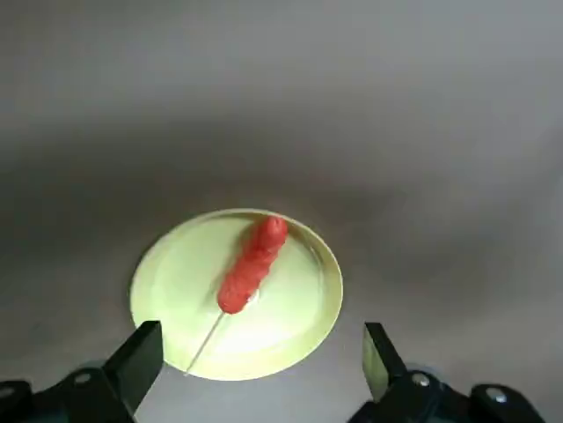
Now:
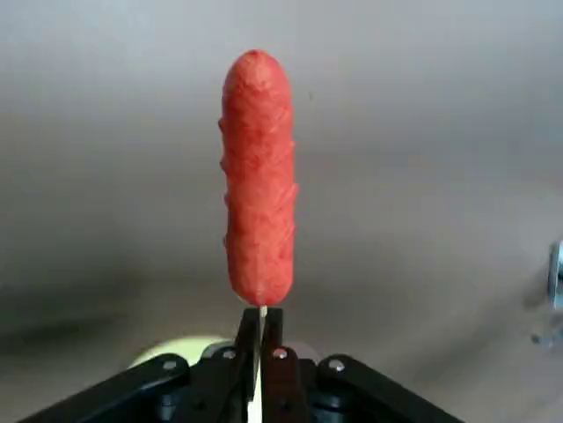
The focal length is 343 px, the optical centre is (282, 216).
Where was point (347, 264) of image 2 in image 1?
[404, 64]
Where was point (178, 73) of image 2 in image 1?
out of view
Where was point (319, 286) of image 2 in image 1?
[368, 103]
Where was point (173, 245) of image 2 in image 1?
[157, 63]
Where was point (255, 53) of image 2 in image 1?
moved
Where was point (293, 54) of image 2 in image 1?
out of view
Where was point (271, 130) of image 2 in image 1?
moved
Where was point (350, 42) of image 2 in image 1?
out of view
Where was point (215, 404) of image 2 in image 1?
on the gripper
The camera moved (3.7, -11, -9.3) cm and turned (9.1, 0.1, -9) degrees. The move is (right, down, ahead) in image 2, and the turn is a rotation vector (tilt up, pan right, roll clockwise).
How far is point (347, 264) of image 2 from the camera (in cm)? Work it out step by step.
Same point in image 1: (404, 64)
Lens distortion: small
With the camera's turn undone = (404, 64) rotated by (-9.1, -0.1, 9) degrees = (414, 145)
Shift in y = 145 - 264 = -119 px
Pixels from centre = 145 - 216 = -71 px
Depth = (focal length * move down - pixels from centre * move ahead) / shift = (343 * (-11) - (-71) * (-9.3)) / (-119) = (-3773 - 660.3) / (-119) = -4433.3 / (-119) = 37.3 cm
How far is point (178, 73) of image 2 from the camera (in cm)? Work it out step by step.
Same point in image 1: out of view, so can't triangulate
Estimated depth: about 30.2 cm
